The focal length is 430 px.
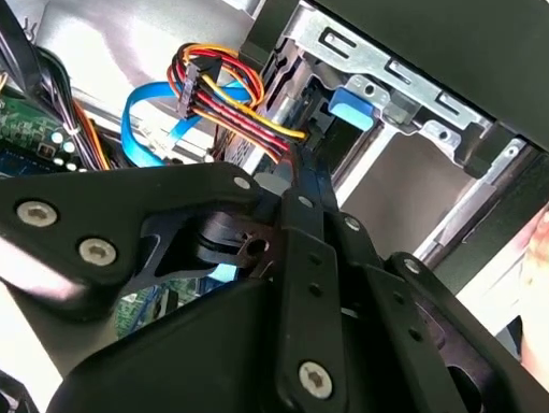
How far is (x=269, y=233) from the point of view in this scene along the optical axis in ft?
0.381

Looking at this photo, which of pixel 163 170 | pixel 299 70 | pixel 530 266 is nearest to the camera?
pixel 163 170

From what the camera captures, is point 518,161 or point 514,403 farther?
point 518,161

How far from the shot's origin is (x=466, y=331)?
10.4 cm

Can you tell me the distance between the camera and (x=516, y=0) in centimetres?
12.5

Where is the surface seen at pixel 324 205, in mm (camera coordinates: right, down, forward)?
(16, 0, 134)

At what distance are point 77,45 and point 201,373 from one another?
28.2 cm

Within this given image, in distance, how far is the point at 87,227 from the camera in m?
0.076

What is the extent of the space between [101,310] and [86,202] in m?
0.022

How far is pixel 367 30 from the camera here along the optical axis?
0.127 m

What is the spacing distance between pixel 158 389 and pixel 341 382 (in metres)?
0.029

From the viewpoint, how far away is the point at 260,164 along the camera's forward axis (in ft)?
0.583

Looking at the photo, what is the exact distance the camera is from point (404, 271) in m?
0.116

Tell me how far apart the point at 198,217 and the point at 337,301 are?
4.2cm

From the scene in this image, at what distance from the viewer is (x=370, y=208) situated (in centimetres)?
27.6

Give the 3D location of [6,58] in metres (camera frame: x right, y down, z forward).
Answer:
(-0.112, -0.062, 0.175)

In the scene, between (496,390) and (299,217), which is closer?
(496,390)

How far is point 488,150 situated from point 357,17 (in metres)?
0.071

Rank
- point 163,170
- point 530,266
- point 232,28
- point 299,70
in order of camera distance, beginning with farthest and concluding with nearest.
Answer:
point 530,266
point 232,28
point 299,70
point 163,170

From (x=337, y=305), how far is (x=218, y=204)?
3.9cm

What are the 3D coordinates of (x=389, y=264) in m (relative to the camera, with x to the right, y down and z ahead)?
(0.032, 0.016, 0.119)

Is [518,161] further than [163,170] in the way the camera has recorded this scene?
Yes

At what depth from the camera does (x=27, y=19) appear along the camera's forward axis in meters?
0.218
